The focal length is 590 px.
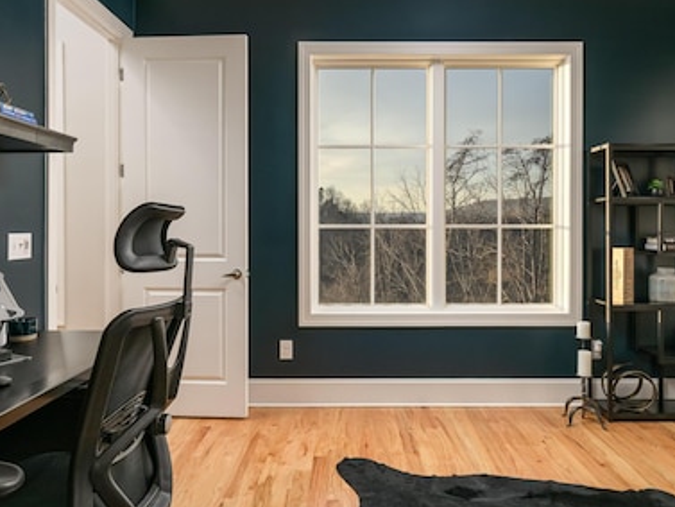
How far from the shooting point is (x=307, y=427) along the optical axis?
3586 millimetres

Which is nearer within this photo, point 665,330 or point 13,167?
point 13,167

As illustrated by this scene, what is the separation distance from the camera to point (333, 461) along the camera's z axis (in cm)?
307

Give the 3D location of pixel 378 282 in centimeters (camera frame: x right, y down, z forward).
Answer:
(28, 19, 411)

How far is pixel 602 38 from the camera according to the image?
392 cm

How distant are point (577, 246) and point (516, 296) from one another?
1.73ft

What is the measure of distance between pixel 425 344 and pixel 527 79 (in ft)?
6.42

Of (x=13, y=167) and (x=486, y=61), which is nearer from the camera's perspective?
(x=13, y=167)

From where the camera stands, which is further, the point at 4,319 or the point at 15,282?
the point at 15,282

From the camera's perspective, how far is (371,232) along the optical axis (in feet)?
13.4

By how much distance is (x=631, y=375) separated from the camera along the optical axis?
150 inches

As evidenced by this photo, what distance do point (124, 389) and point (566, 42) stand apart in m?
3.68

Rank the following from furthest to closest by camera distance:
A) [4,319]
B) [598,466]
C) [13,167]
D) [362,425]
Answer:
1. [362,425]
2. [598,466]
3. [13,167]
4. [4,319]

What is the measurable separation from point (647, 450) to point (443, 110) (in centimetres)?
236

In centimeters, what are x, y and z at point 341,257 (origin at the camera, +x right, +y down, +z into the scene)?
(2, 2, 410)

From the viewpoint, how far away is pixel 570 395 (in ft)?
13.1

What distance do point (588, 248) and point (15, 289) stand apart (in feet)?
11.0

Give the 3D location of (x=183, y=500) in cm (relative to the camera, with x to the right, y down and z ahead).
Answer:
(-68, 109, 267)

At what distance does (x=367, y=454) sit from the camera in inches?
124

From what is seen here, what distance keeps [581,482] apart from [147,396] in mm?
2160

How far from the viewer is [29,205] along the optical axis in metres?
2.59

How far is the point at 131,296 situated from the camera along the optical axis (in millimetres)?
3723

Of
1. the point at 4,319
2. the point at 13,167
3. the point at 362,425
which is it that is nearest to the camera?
the point at 4,319
